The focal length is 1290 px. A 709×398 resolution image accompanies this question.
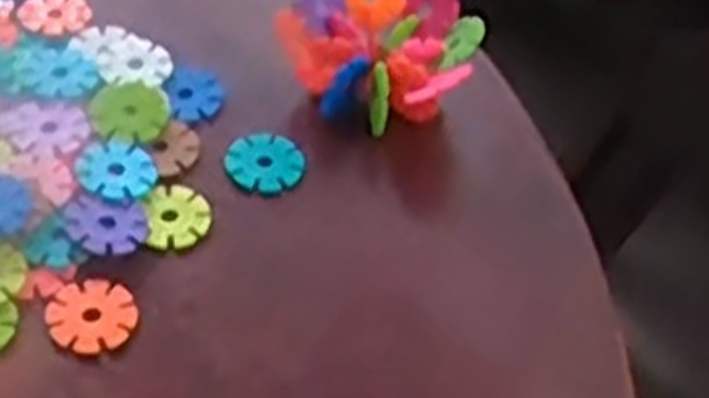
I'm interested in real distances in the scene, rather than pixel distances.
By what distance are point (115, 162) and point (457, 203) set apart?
134 mm

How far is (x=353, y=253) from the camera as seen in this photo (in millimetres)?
489

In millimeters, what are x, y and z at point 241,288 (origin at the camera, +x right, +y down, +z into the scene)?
(-42, 33, 477)

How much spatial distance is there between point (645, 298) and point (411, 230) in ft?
2.25

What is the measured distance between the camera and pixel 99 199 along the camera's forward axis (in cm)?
49.0

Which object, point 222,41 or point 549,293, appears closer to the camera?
point 549,293

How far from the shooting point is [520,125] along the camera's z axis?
53.8 centimetres

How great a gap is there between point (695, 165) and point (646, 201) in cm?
8.8

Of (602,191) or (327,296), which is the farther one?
(602,191)

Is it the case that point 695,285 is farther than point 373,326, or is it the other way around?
point 695,285

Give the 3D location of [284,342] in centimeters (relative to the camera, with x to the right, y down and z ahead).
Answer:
(-2.5, 5.2, 46.3)

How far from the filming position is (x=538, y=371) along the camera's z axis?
46.2 cm

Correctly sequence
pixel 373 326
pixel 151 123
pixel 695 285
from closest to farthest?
1. pixel 373 326
2. pixel 151 123
3. pixel 695 285

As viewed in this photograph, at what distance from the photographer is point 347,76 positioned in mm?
525

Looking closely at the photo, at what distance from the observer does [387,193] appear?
0.51 meters

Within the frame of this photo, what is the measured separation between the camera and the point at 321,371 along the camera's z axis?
17.98 inches

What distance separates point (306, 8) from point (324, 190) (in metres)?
0.08

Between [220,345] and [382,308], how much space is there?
0.06 meters

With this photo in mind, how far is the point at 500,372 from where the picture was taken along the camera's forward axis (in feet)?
1.51

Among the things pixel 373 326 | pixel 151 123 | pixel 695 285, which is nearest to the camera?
pixel 373 326

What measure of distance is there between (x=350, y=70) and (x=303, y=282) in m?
0.10

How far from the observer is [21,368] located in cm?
44.5

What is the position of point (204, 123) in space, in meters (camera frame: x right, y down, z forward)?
(-0.062, -0.031, 0.531)
